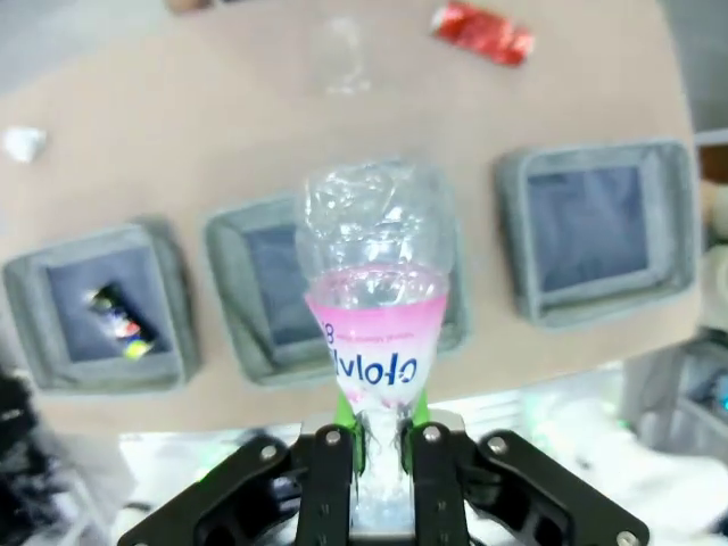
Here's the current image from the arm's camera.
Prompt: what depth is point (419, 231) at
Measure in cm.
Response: 10.2 cm.

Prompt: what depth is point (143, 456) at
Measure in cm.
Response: 74.0 cm.

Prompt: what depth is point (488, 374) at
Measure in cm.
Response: 57.1 cm.

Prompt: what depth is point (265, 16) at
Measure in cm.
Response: 46.3 cm.

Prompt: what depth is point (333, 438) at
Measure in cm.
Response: 10.7 cm.

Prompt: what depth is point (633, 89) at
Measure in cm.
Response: 48.8 cm.

